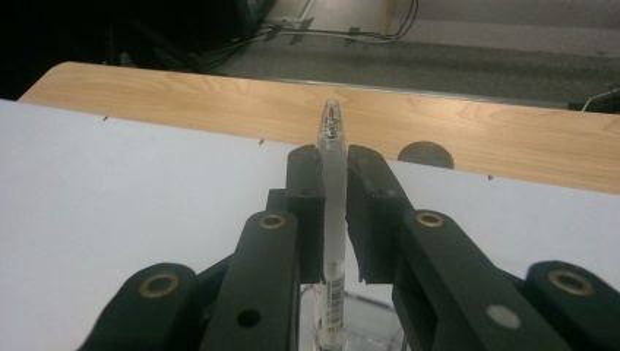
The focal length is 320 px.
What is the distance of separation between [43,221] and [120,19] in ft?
4.07

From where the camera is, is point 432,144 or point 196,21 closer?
point 432,144

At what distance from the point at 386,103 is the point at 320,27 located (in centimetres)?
135.3

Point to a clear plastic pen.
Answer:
(332, 190)

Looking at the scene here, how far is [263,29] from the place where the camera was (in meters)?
1.58

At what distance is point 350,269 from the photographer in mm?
230

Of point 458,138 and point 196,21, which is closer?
point 458,138

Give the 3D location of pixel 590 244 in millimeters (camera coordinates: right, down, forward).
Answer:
(192, 47, 215)

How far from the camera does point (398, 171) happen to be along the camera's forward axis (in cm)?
26.7

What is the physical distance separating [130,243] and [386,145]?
0.807ft

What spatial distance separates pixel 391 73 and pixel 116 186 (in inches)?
46.69

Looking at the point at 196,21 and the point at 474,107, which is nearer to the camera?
the point at 474,107

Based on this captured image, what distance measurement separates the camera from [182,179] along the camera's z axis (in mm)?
297

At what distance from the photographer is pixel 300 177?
0.09 meters

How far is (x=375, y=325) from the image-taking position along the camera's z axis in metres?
0.21

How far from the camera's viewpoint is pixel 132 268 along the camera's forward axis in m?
0.26

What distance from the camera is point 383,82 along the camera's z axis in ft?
4.13

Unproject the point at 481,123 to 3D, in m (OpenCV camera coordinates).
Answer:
(0.167, -0.051, 0.305)
